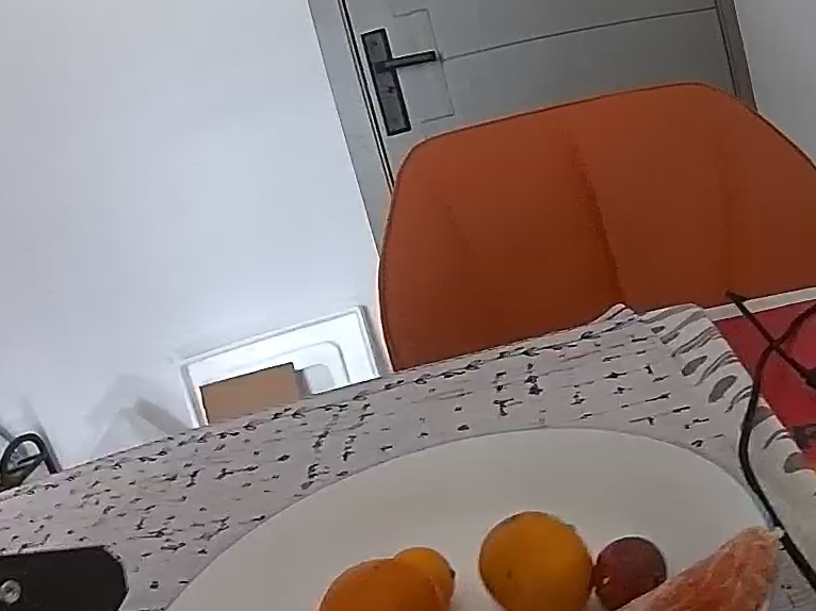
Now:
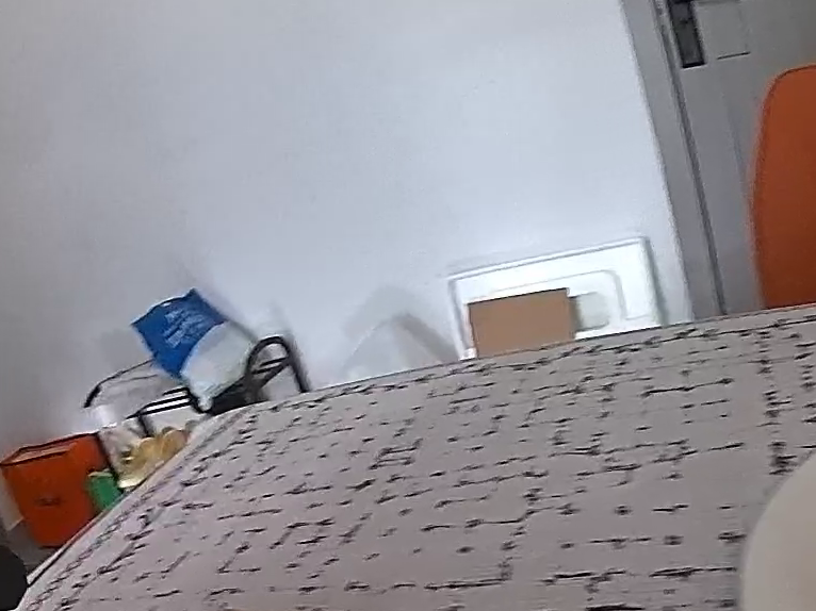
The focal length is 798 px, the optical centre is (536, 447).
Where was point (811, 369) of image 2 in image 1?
[354, 439]
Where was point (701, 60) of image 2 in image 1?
[406, 125]
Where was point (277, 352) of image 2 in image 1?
[31, 450]
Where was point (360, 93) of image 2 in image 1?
[89, 184]
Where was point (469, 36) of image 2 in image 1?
[186, 121]
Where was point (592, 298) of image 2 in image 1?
[318, 369]
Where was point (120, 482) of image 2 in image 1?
out of view
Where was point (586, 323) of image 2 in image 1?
[313, 394]
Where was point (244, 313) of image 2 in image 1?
out of view
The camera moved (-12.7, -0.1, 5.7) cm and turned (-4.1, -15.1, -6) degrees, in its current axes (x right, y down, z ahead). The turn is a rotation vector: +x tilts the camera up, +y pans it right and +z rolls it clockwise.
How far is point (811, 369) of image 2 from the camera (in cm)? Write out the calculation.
Match in image 1: (354, 439)
Lens distortion: too large to triangulate
Depth ≈ 40.6 cm
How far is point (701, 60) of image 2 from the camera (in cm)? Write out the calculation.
Match in image 1: (406, 125)
Lens distortion: too large to triangulate
Depth ≈ 149.2 cm
